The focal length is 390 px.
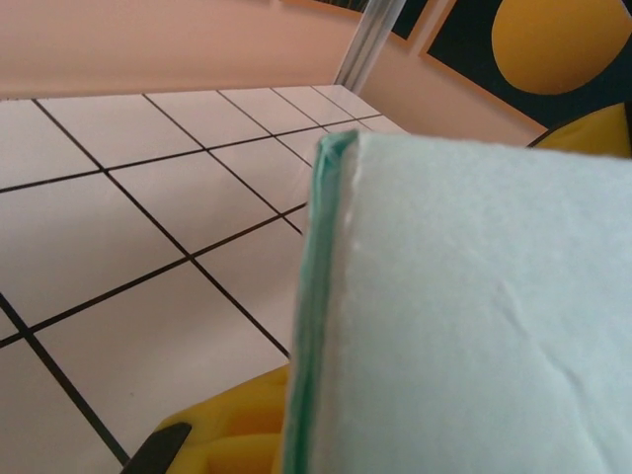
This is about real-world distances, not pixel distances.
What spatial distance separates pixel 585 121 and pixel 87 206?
0.901ft

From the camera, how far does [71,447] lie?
0.162 metres

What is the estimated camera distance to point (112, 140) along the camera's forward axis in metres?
0.317

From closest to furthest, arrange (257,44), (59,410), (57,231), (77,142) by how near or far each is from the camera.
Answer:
1. (59,410)
2. (57,231)
3. (77,142)
4. (257,44)

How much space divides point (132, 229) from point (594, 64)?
0.636m

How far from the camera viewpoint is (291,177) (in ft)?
1.286

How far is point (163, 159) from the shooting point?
0.327 meters

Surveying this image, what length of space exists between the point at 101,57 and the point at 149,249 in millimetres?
230

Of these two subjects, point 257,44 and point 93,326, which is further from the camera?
point 257,44

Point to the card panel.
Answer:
(474, 316)

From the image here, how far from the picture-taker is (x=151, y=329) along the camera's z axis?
21.5 centimetres

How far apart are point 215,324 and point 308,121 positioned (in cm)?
35.0

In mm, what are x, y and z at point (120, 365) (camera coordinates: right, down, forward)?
(-97, 63, 194)

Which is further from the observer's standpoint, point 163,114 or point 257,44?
point 257,44

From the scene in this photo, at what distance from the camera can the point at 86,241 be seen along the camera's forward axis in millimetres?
238

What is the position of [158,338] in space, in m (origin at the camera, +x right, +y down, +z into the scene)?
(-0.085, 0.054, 0.213)

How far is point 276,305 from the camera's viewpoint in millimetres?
264

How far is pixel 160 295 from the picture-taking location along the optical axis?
0.761 feet
